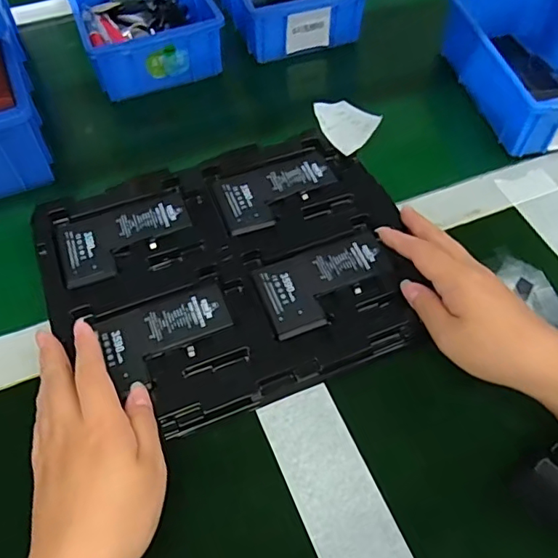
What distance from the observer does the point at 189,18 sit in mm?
627

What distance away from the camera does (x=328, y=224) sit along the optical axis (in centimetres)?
42.1

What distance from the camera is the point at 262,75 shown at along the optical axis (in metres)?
0.583

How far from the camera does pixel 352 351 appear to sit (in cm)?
36.1

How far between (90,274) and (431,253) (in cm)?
24.8

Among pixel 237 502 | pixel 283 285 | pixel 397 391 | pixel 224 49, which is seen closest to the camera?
pixel 237 502

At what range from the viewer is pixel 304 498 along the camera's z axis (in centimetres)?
32.4

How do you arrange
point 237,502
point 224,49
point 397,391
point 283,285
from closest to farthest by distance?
point 237,502
point 397,391
point 283,285
point 224,49

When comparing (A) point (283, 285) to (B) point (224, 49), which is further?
(B) point (224, 49)

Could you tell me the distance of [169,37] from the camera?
1.670 feet

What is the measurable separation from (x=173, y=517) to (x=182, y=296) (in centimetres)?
14.9

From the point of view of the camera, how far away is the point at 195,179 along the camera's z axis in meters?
0.445

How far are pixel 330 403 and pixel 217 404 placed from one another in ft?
0.252

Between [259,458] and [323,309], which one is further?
[323,309]

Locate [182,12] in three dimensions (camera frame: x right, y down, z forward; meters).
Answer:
(-0.110, -0.303, 0.598)

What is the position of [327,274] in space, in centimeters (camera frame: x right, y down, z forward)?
(3.6, -0.4, 39.4)

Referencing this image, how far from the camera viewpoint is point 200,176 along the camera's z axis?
1.466 feet

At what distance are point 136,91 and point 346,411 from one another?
383 mm

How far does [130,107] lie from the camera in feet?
1.790

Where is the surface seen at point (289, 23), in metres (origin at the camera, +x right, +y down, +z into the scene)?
(0.011, -0.265, 0.545)

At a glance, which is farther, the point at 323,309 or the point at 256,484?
the point at 323,309

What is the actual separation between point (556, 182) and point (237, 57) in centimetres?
35.3

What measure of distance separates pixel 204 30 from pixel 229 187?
0.188m
